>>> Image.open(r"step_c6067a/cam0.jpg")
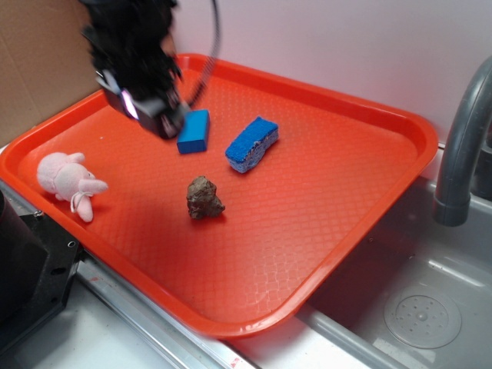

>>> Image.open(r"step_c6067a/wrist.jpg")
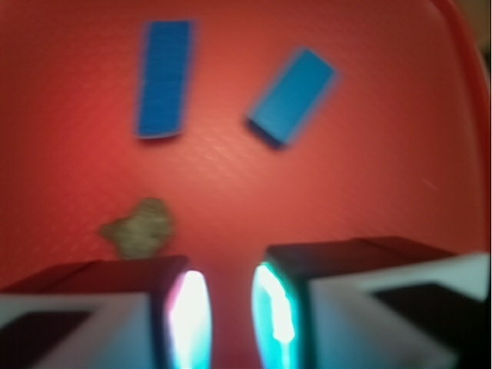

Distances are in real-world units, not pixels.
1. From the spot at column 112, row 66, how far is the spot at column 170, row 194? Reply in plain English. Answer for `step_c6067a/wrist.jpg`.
My estimate is 8.6 centimeters.
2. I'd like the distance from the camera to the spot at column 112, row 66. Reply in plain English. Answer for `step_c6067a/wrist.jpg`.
The depth is 14.9 centimeters.
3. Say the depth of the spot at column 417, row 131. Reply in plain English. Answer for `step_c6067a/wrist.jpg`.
16.9 centimeters from the camera.
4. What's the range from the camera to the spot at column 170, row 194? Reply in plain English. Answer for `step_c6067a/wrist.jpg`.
14.9 centimeters or so.
